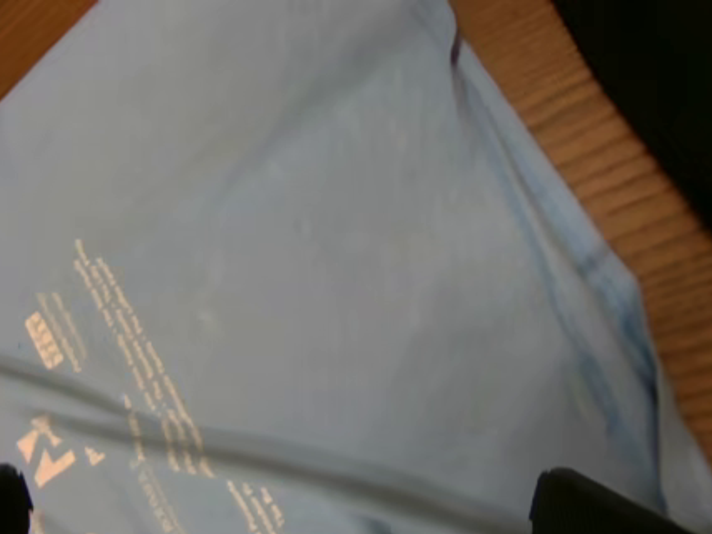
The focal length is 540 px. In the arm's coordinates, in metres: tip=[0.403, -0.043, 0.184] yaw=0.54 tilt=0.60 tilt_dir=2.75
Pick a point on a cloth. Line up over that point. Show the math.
Cloth: pixel (242, 296)
Where the gripper would land: (424, 380)
Offset right in the picture ≈ -0.103 m
Offset up in the picture ≈ 0.043 m
Picture right, in the arm's axes = (cos(yaw), sin(yaw)) = (cos(0.54), sin(0.54)) = (0.858, 0.514)
Picture up, in the arm's axes = (-sin(yaw), cos(yaw)) = (-0.514, 0.858)
Move = offset right * picture right + offset up * picture up = -0.103 * (0.858, 0.514) + 0.043 * (-0.514, 0.858) = (-0.110, -0.016) m
Target = tip + move = (0.403, -0.043) + (-0.110, -0.016) = (0.293, -0.059) m
Distance to move = sqrt((-0.110)^2 + (-0.016)^2) = 0.111 m
Lined up to begin with (within 0.02 m)? 0.111 >= 0.02, so no
